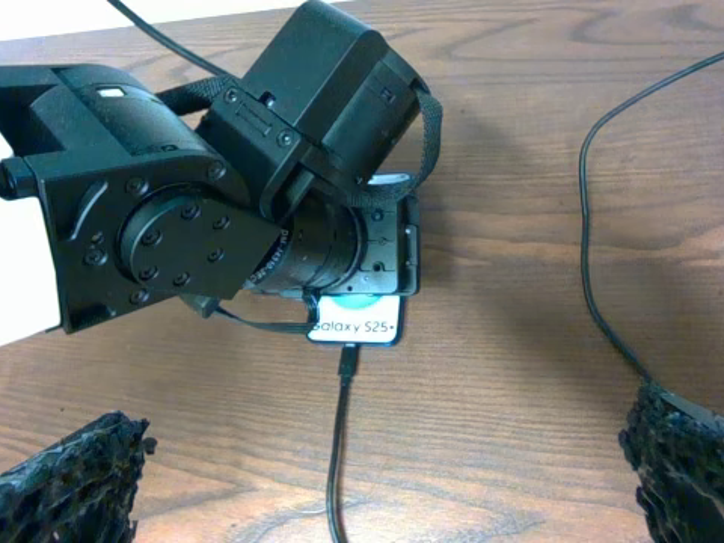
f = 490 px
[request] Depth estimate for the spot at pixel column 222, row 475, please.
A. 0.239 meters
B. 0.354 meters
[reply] B
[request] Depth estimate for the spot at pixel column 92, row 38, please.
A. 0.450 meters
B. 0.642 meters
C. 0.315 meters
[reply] B
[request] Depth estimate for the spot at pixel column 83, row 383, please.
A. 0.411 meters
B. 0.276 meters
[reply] A
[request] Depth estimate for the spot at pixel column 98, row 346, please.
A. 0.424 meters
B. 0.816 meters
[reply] A
